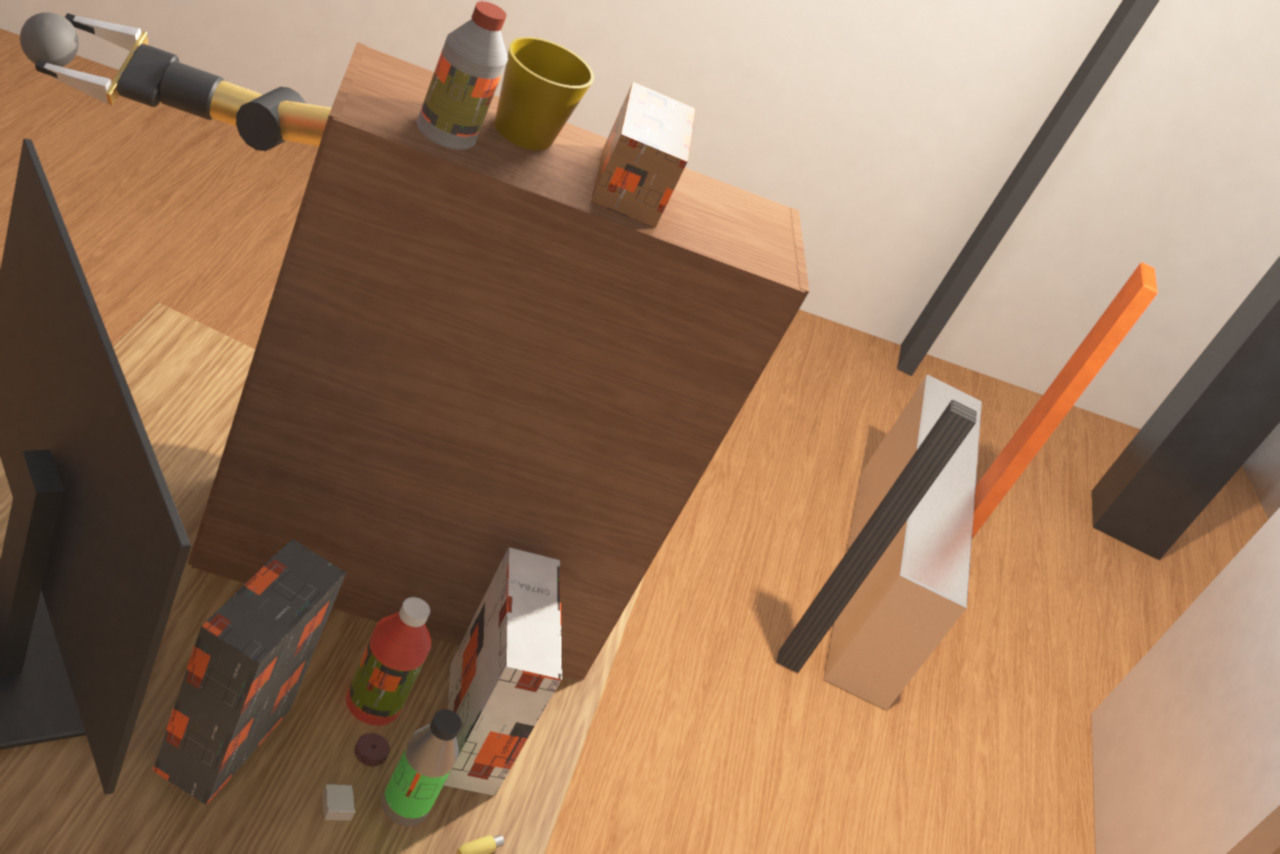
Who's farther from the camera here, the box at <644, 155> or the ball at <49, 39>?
the ball
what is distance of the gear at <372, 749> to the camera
1.65 m
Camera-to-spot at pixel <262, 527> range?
1.71 m
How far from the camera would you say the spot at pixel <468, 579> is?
1.76 m
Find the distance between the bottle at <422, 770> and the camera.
1.55 m
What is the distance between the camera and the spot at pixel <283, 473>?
1.66 m
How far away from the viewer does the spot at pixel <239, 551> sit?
1.73 m
